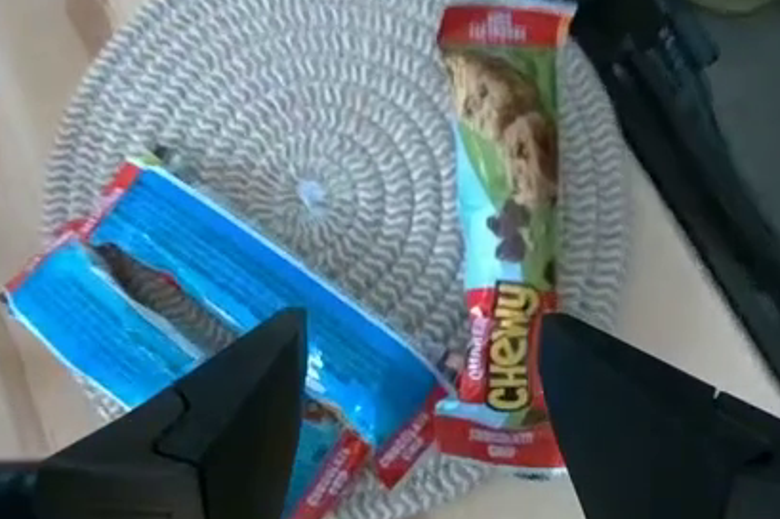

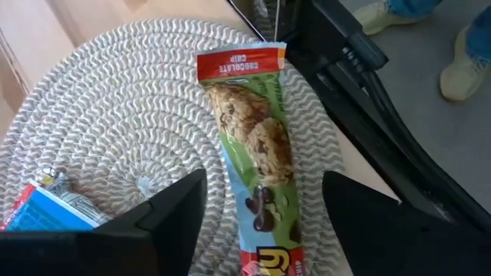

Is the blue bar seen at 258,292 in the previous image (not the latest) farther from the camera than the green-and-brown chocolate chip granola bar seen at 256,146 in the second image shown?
Yes.
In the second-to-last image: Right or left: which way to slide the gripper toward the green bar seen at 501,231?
right
